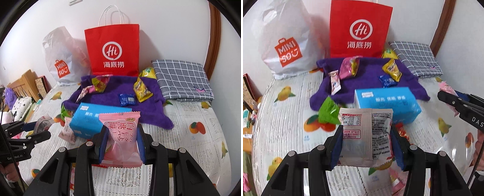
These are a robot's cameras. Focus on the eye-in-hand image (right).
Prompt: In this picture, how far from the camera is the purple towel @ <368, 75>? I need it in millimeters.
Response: Around 381 mm.

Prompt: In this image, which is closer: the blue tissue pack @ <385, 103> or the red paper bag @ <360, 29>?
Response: I'd say the blue tissue pack.

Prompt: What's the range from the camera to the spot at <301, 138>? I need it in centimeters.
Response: I'd say 19.8 cm.

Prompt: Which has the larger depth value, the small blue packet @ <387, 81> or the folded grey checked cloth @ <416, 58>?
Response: The folded grey checked cloth, by depth.

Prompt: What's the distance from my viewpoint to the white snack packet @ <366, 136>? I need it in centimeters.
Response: The white snack packet @ <366, 136> sits about 10.1 cm away.

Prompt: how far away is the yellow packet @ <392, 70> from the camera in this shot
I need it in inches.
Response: It's 14.7 in away.

